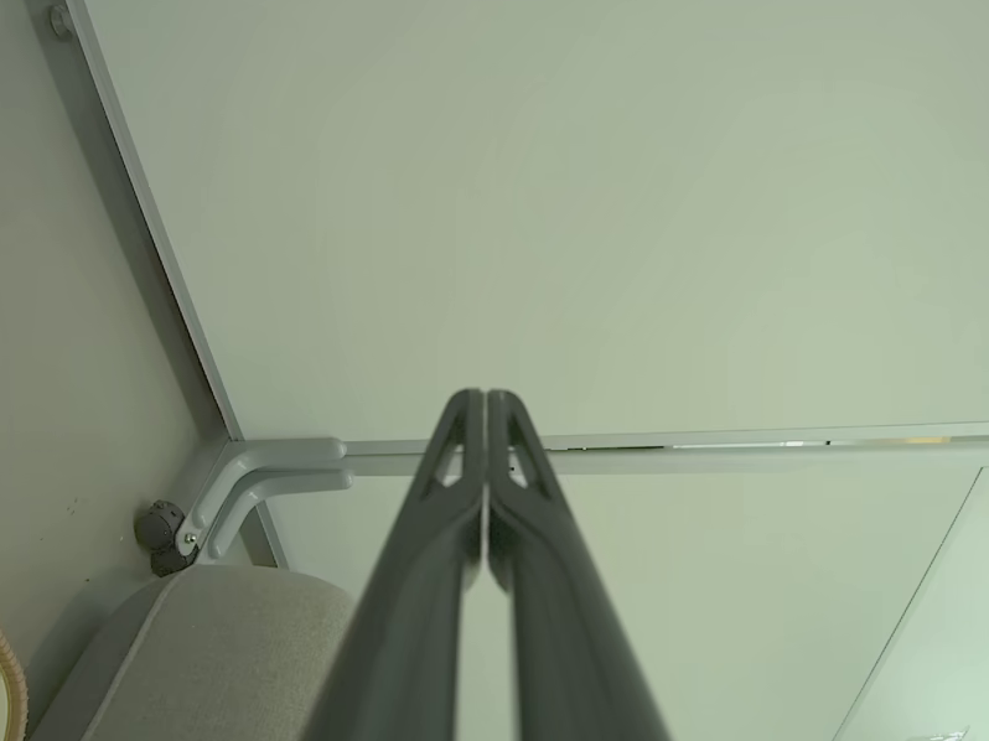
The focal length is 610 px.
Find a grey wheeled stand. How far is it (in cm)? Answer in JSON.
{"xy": [264, 471], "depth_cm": 95.2}
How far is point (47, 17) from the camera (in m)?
0.659
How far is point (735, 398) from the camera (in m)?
0.850
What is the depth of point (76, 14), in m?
0.619
